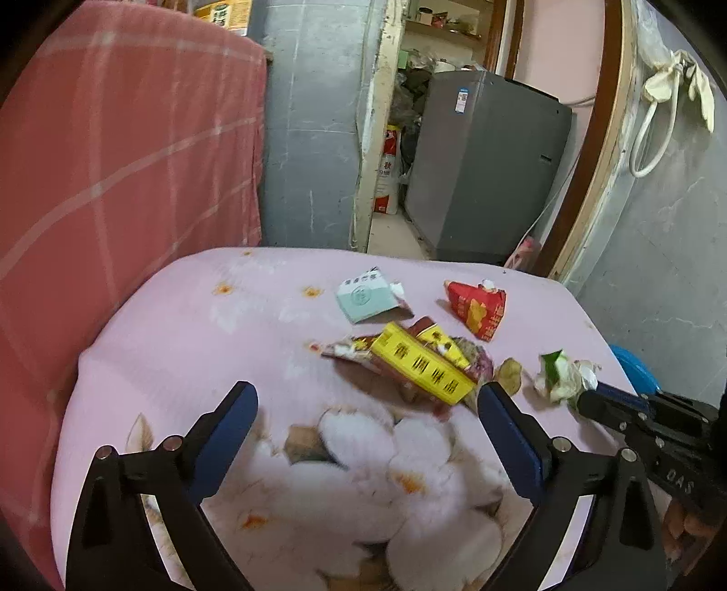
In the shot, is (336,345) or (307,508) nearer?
(307,508)

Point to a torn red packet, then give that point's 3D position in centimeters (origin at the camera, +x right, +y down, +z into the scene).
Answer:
(476, 307), at (8.0, 0.0, 18.8)

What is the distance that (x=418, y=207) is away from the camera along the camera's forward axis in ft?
4.207

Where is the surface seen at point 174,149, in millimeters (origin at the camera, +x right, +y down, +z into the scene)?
(-181, -149, 187)

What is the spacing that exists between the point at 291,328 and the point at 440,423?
0.350ft

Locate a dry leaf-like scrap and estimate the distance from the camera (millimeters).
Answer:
[508, 374], 160 millimeters

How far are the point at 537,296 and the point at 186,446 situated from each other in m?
0.292

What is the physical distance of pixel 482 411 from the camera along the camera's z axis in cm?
10.3

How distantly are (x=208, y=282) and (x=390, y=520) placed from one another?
18.7 cm

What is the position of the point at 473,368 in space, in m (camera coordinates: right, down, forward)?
(0.063, 0.036, 0.152)

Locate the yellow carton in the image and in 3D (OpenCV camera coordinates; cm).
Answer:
[423,368], at (2.7, 2.9, 12.8)

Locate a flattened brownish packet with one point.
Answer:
[472, 359]

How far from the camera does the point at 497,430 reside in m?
0.088

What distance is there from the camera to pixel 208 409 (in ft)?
0.389

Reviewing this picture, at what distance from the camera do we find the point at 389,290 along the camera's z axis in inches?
7.50

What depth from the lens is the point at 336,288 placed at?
211mm

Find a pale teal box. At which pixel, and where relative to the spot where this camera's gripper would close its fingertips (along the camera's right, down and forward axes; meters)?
[365, 295], offset (0.001, -0.043, 0.063)

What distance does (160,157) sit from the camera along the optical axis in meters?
0.169

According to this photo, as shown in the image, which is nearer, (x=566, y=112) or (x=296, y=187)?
(x=296, y=187)

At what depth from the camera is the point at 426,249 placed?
1242mm

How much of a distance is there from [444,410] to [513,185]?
1.108 m

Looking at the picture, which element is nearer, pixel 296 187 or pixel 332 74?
pixel 332 74
